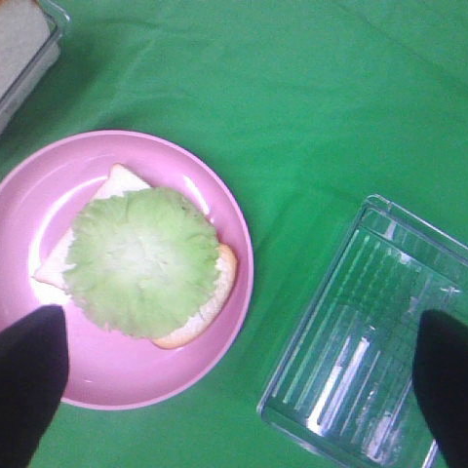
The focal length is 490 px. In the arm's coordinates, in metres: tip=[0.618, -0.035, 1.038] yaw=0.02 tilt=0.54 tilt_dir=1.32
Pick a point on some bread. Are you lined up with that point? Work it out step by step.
Bread: pixel (121, 180)
Where the gripper would land: (183, 308)
Error right in the picture ≈ -0.050 m
Error up in the picture ≈ 0.095 m
Picture right, in the arm's axes = (cos(yaw), sin(yaw)) = (cos(0.02), sin(0.02)) = (1.000, 0.020)
Picture up, in the arm's axes = (-sin(yaw), cos(yaw)) = (-0.020, 1.000)
Move = error right × picture right + error up × picture up = -0.050 × (1.000, 0.020) + 0.095 × (-0.020, 1.000) = (-0.052, 0.094) m
New position = tip + move = (0.618, -0.035) + (-0.052, 0.094) = (0.566, 0.059) m
Length of the move = √((-0.052)² + 0.094²) = 0.107 m
Lined up (within 0.02 m)? 0.107 ≥ 0.02, so no
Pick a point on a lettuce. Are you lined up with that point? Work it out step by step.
Lettuce: pixel (142, 253)
Where the gripper would land: (183, 308)
Error right in the picture ≈ -0.032 m
Error up in the picture ≈ 0.041 m
Picture right, in the arm's axes = (cos(yaw), sin(yaw)) = (cos(0.02), sin(0.02)) = (1.000, 0.020)
Picture up, in the arm's axes = (-sin(yaw), cos(yaw)) = (-0.020, 1.000)
Move = error right × picture right + error up × picture up = -0.032 × (1.000, 0.020) + 0.041 × (-0.020, 1.000) = (-0.033, 0.040) m
New position = tip + move = (0.618, -0.035) + (-0.033, 0.040) = (0.585, 0.005) m
Length of the move = √((-0.033)² + 0.040²) = 0.052 m
Lined up (within 0.02 m)? 0.052 ≥ 0.02, so no
